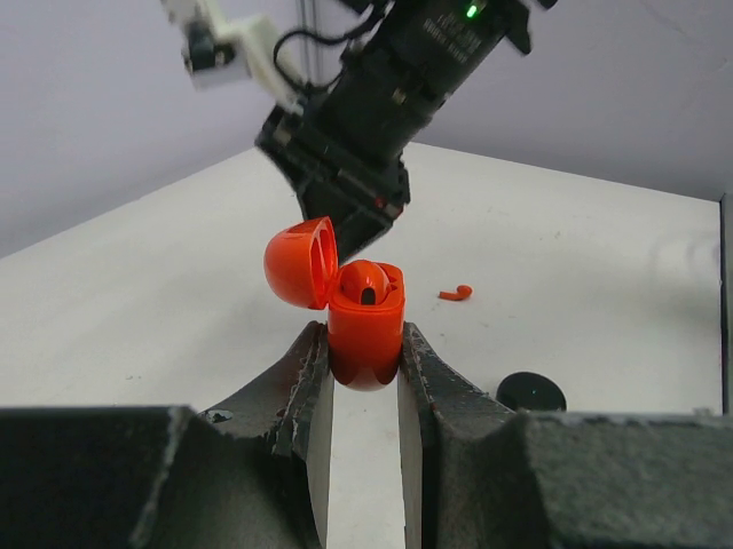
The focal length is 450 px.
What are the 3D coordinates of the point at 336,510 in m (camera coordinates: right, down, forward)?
(-0.019, 0.144, 0.277)

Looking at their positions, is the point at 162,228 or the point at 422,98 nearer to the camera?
the point at 422,98

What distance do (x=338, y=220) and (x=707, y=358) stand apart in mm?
334

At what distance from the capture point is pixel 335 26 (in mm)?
819

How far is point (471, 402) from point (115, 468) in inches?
2.49

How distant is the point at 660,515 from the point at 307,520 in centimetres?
6.1

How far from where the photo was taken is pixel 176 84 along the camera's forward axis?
0.66 meters

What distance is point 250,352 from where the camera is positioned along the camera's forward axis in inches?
15.31

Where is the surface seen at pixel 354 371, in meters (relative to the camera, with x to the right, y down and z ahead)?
(-0.003, 0.024, 0.119)

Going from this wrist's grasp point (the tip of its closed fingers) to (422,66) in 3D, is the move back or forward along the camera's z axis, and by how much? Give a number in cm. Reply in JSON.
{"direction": "forward", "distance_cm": 9.2}

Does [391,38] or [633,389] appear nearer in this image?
[391,38]

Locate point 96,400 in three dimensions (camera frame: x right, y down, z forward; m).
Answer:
(-0.211, 0.095, 0.347)

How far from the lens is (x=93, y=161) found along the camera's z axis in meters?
0.59

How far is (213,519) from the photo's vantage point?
0.04m

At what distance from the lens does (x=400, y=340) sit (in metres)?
0.12

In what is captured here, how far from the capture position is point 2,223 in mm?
523

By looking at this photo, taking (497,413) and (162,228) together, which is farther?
(162,228)

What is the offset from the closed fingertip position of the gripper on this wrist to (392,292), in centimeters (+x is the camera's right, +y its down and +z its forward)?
(0.7, -1.4, -2.6)

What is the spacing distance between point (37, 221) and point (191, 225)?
0.620 feet

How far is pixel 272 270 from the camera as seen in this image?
12.0cm

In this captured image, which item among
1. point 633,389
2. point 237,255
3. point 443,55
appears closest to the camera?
point 443,55

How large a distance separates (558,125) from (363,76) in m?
0.56

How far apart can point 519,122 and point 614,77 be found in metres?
0.15

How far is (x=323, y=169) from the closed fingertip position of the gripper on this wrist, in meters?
0.15

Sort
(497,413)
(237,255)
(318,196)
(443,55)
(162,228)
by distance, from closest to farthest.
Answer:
(497,413), (443,55), (318,196), (237,255), (162,228)

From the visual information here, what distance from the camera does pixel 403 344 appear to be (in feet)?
0.39

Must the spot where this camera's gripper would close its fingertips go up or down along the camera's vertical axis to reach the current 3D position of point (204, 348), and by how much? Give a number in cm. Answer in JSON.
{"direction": "down", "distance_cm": 4.3}
